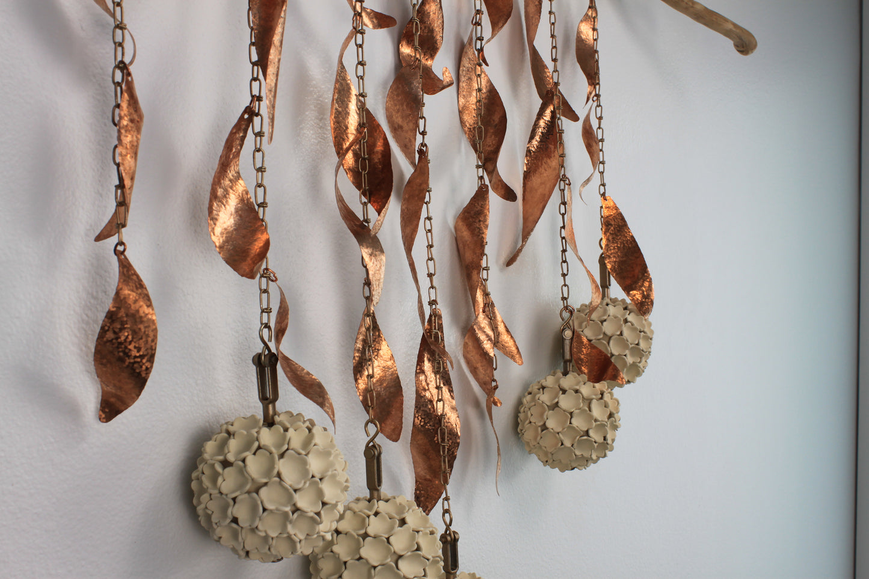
Estimate the distance that separates the surface at [193, 442] and the oval leaf shape @ [236, 208]. Report lengths in metres. -> 0.147 m
Compute the depth of the surface at [586, 58] in camera coordinates. Report lengths in metres. -> 0.824 m
Guess how far the oval leaf shape @ [236, 208] is from the lens. Report lengths in metres. -> 0.554 m
